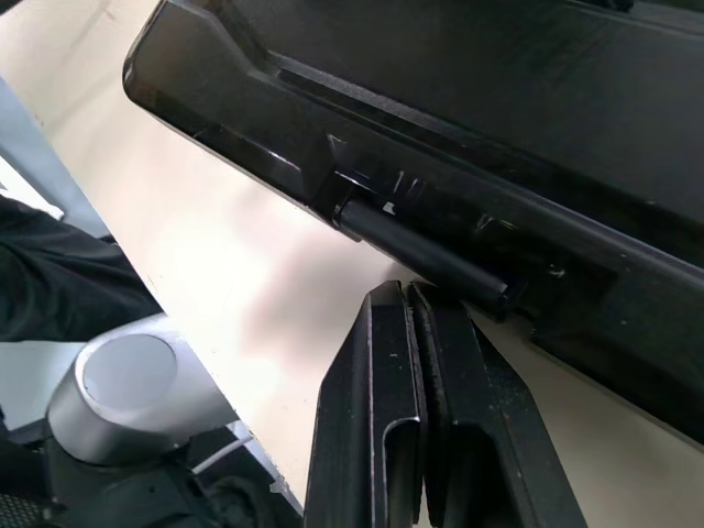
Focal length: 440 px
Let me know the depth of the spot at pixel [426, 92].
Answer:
7.3 cm.
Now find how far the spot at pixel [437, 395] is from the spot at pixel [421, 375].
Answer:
0.4 cm.
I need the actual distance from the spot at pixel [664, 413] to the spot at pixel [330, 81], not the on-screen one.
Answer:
7.6 cm.
